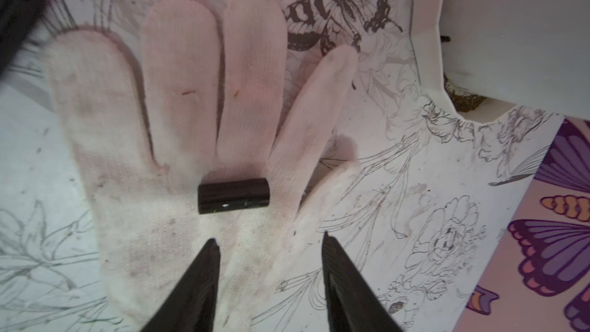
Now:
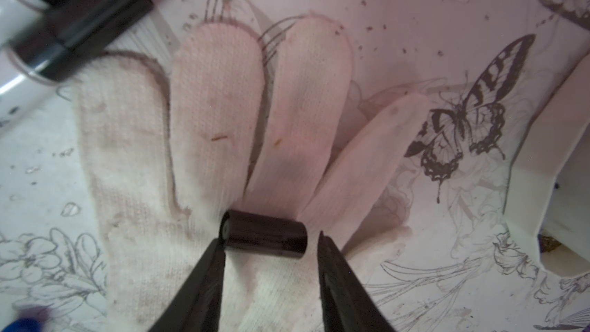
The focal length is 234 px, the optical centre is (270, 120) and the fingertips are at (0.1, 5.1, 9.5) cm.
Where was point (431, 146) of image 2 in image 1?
[325, 33]
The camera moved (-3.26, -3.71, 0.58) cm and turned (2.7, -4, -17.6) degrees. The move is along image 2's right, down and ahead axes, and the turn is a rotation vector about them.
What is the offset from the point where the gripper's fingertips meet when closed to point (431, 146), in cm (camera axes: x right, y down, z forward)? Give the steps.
Match in image 1: (325, 33)
Lens distortion: small, but non-square pixels can throw off triangulation
Depth by eye ≈ 11.8 cm
Right of the camera = (x - centre x) * depth / focal length = (431 - 270) * 11.8 / 234 = 8.1 cm
Down from the camera = (y - centre y) * depth / focal length = (146 - 120) * 11.8 / 234 = 1.3 cm
From the fingertips = (right, down, depth) - fingertips = (8.1, 1.3, 11.8) - (0.1, 5.1, 9.5) = (8.0, -3.8, 2.3) cm
Between the fingers? no
